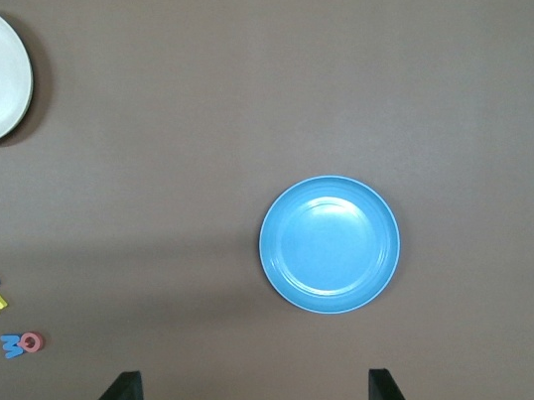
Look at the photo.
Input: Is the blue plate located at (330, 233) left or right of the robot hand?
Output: Right
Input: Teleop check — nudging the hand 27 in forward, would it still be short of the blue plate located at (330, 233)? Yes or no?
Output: No
